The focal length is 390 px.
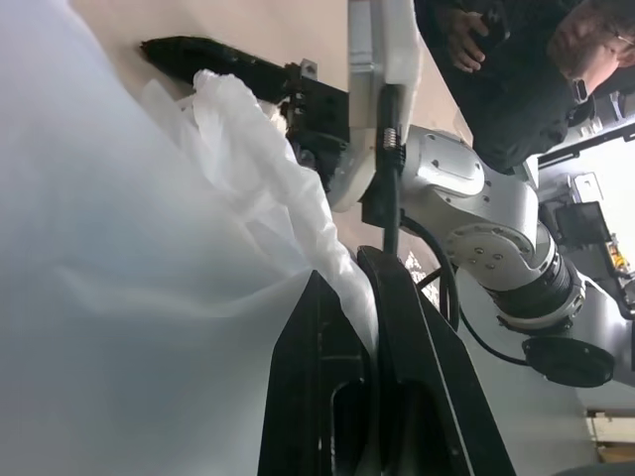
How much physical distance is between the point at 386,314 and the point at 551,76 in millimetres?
1082

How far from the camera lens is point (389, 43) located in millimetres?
122

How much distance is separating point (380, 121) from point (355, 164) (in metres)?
0.038

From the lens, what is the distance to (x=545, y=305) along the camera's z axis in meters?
0.273

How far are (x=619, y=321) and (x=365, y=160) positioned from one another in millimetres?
266

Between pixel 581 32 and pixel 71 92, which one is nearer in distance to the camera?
pixel 71 92

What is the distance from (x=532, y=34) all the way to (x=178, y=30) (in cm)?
97.1

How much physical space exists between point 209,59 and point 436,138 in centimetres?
13.7

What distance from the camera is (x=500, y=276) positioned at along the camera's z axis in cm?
25.9

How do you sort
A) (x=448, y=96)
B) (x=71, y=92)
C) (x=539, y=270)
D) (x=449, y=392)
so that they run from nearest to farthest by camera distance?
(x=449, y=392), (x=71, y=92), (x=539, y=270), (x=448, y=96)

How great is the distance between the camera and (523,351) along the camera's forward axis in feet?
1.087

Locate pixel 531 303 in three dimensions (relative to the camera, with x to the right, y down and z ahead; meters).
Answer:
(0.151, 0.045, 0.273)

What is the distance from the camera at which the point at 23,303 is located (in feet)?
0.467

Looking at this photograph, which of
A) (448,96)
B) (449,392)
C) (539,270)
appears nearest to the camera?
(449,392)

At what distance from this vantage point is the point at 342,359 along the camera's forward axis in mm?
60

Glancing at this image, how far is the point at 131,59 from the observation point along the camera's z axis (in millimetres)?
201

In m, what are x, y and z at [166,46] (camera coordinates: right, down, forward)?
(-0.082, -0.106, 0.211)

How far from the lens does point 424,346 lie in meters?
0.062

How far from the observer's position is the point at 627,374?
28.0 cm

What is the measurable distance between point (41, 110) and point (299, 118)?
117mm

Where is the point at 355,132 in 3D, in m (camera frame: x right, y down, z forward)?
(0.015, -0.041, 0.150)

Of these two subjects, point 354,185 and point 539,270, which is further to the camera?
point 539,270

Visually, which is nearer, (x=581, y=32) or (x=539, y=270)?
(x=539, y=270)
